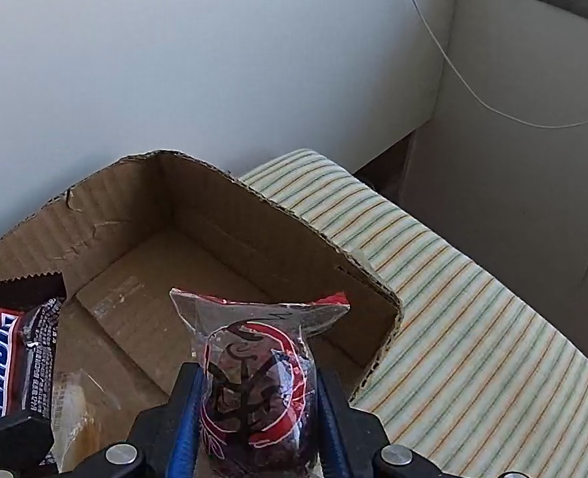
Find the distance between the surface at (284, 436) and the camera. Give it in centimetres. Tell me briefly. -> Estimated at 8.6cm.
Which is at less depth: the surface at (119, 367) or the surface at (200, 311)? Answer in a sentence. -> It looks like the surface at (200, 311) is nearer.
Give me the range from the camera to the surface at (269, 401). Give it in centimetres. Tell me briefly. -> Somewhere near 9.1cm.
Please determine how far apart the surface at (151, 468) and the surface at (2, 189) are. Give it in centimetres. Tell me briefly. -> Around 19.0cm, point to point.
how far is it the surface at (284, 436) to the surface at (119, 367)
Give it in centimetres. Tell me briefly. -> Looks like 13.3cm.
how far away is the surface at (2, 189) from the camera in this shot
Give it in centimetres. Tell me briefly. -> About 18.2cm from the camera.
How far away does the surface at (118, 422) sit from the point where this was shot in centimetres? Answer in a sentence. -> It's 16.7cm away.
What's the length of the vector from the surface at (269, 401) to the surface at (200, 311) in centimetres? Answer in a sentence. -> It comes to 3.7cm.
